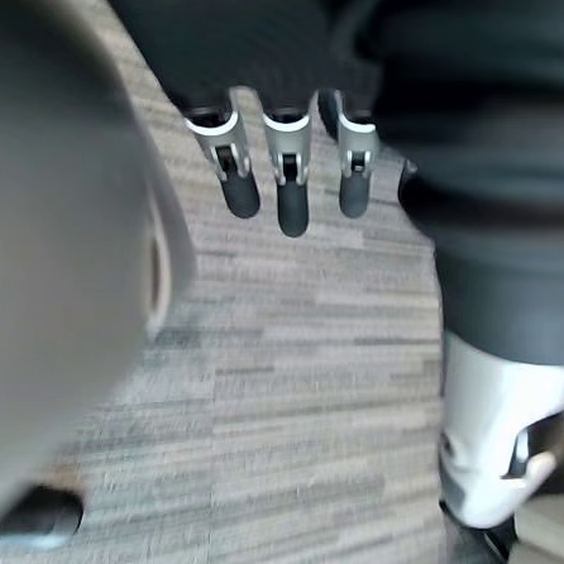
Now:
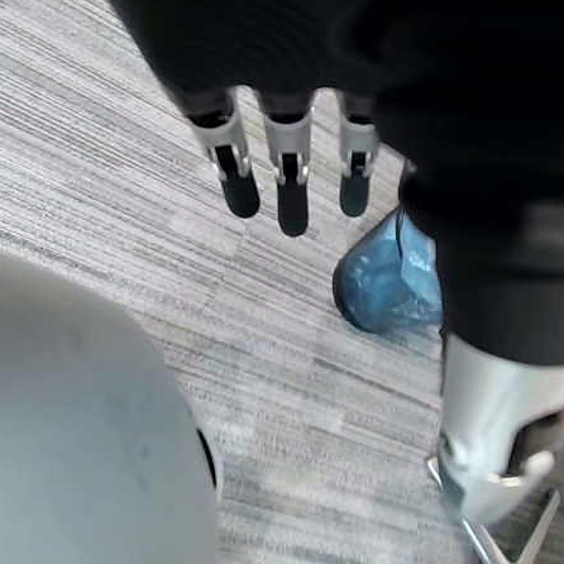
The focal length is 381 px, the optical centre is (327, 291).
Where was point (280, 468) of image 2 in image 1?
[324, 285]
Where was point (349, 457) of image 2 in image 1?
[374, 265]
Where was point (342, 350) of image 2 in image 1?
hidden
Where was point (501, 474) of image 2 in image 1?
on the gripper
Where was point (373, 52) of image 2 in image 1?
on the gripper
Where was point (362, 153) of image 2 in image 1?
on the gripper
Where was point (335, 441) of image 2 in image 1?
[361, 256]
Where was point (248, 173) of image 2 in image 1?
on the gripper
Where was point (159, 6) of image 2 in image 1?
on the gripper
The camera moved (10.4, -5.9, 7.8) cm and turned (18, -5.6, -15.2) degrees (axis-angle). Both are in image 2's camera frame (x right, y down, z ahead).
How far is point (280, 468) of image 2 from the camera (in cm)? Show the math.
Match in image 1: (324, 285)
Lens distortion: small
With the camera's turn undone = (324, 285) rotated by (-18, 5.6, 15.2) degrees = (347, 412)
Disparity in x = 347 - 280 = 67 px
Pixels from centre = 347 - 327 = 20 px
Depth = (focal length * move right - pixels from centre * move ahead) / disparity = (381 * 10.4 - 20 * 7.8) / 67 = (3962.4 - 156) / 67 = 3806.4 / 67 = 56.8 cm
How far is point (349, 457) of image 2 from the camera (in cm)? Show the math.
Match in image 1: (374, 265)
Lens distortion: small
With the camera's turn undone = (374, 265) rotated by (-18, 5.6, 15.2) degrees = (404, 405)
Disparity in x = 404 - 349 = 55 px
Pixels from centre = 404 - 327 = 77 px
Depth = (focal length * move right - pixels from centre * move ahead) / disparity = (381 * 10.4 - 77 * 7.8) / 55 = (3962.4 - 600.6) / 55 = 3361.8 / 55 = 61.1 cm
